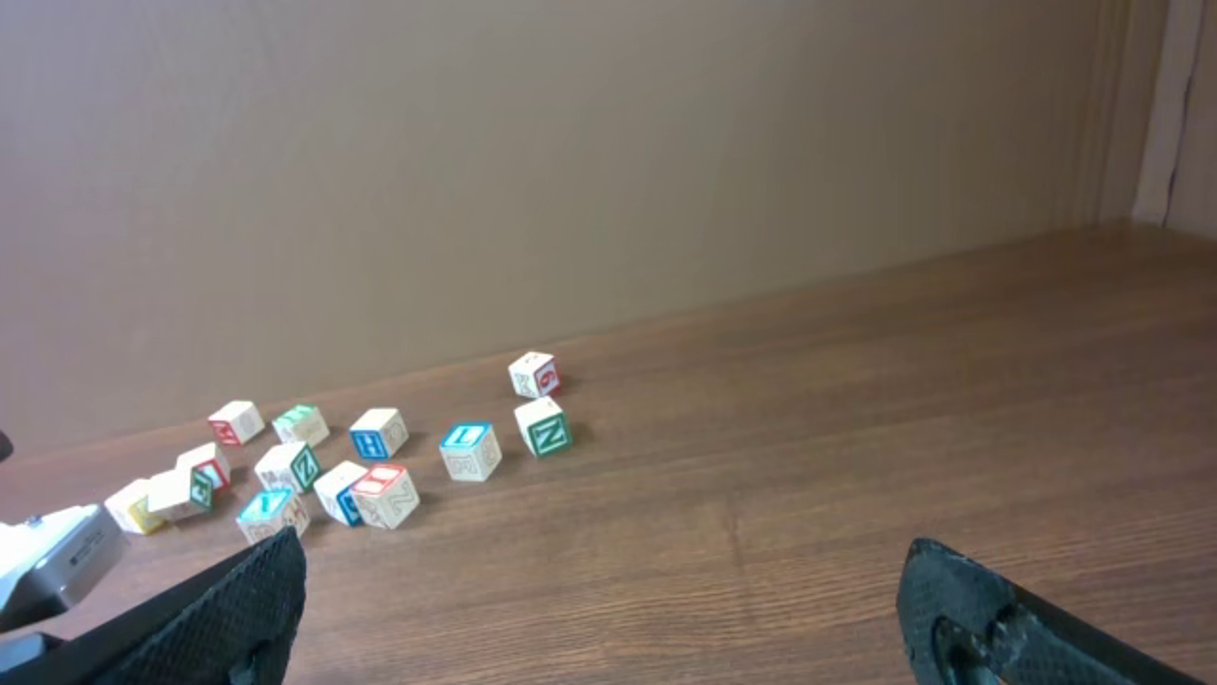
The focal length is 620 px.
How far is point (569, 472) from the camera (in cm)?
43.1
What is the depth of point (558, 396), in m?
0.532
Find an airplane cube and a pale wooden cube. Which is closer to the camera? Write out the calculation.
Airplane cube: at (377, 430), depth ~ 48.8 cm
Pale wooden cube: at (272, 512), depth ~ 41.3 cm
Comparison: 41.3 < 48.8
Answer: pale wooden cube
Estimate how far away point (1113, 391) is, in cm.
38.7
